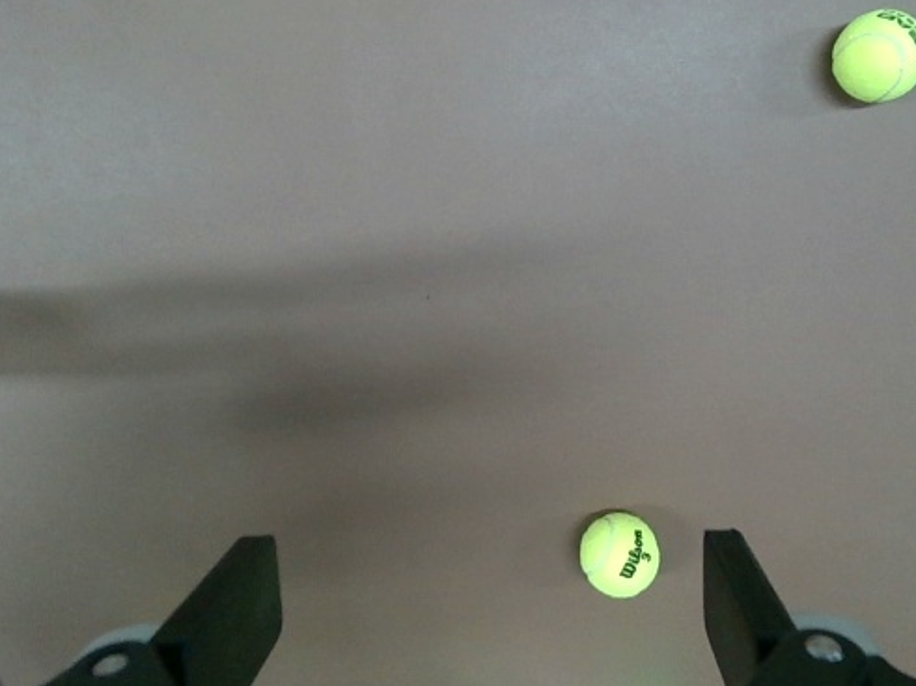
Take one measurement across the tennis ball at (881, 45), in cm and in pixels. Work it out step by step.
True size ≈ 6.5 cm
Edges: (881, 10), (881, 101)
Size in pixels = 101 − 10 = 91 px
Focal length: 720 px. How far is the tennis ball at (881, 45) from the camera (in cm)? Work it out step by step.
Distance from the camera = focal length × true size / size in pixels = 720 × 6.5 / 91 = 51.4 cm
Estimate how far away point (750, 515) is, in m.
0.649
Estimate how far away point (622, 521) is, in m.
0.619
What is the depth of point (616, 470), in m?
0.643
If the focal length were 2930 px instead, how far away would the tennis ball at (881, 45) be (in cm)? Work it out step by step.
Distance from the camera = focal length × true size / size in pixels = 2930 × 6.5 / 91 = 209.3 cm
